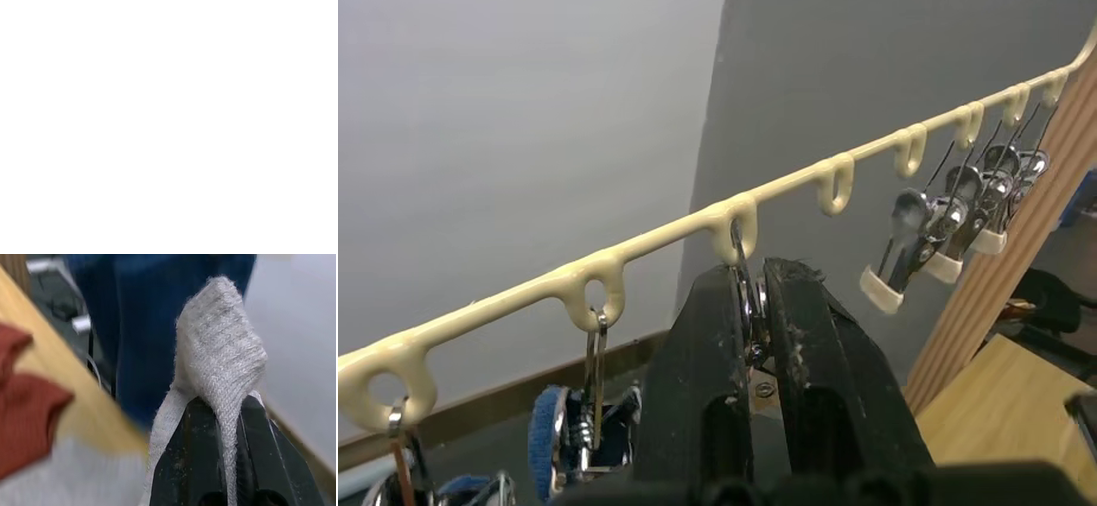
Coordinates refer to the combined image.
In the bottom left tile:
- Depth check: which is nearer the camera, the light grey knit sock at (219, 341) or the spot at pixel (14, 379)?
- Closer: the light grey knit sock at (219, 341)
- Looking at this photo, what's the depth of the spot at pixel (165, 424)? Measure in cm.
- Its depth is about 9.5 cm.
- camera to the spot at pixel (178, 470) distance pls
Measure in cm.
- Around 6.5 cm.
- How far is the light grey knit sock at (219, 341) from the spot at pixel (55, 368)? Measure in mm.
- Around 269 mm, point to point.
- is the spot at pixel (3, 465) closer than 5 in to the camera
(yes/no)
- No
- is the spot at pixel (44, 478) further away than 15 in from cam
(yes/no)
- No
